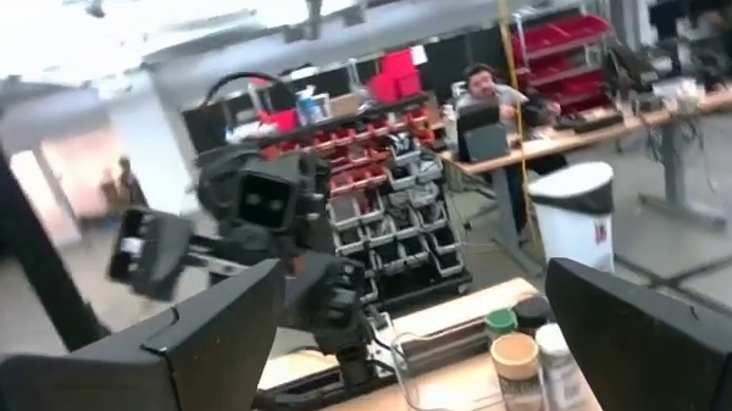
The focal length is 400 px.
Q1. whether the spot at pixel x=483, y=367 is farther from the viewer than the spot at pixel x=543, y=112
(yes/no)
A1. no

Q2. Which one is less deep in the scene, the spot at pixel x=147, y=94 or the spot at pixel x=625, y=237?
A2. spot at pixel x=625, y=237

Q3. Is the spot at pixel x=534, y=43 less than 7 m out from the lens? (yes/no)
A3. yes

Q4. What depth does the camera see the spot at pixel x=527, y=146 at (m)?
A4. 2.28

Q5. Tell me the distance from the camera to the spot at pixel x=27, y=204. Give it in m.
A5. 0.53

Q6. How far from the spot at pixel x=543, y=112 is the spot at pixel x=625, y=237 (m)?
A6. 0.98

